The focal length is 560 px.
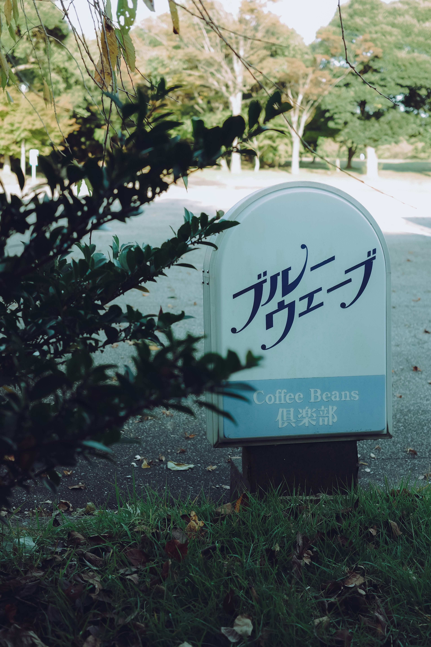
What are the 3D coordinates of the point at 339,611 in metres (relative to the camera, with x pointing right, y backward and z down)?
(0.43, -1.91, 0.98)

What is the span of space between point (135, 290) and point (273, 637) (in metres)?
5.87

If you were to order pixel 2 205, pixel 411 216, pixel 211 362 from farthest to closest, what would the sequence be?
pixel 411 216
pixel 2 205
pixel 211 362

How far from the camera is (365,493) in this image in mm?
2586

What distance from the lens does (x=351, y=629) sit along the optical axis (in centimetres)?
182

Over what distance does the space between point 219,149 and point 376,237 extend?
4.57ft

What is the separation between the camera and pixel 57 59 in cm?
2808

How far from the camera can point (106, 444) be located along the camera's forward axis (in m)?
1.07

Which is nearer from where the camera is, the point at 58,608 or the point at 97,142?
the point at 58,608

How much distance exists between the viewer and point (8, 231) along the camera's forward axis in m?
1.29

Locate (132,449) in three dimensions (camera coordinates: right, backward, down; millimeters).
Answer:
(-531, -3557, 801)

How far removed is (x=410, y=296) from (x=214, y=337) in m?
5.91

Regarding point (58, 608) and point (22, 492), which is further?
point (22, 492)

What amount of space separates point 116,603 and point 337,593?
773 millimetres

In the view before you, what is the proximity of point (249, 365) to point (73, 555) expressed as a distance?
5.21 ft

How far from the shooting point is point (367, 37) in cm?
3219

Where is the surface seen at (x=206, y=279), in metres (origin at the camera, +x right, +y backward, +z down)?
(-0.04, -2.52, -0.20)

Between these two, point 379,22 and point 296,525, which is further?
point 379,22

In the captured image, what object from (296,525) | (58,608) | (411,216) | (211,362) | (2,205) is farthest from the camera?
(411,216)

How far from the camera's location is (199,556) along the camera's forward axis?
2070 mm

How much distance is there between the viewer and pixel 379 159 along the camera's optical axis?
5503 cm

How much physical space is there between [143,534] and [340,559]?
789mm

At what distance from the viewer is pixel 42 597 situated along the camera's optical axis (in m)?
1.88
